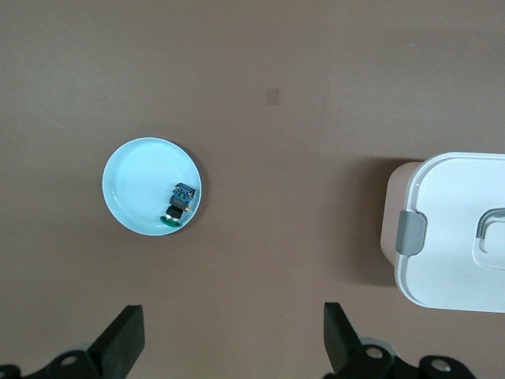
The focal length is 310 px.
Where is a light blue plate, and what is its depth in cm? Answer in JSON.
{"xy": [143, 173], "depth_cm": 57.9}
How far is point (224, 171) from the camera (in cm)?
57.9
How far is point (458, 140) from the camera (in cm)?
56.6
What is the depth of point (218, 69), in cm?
54.7
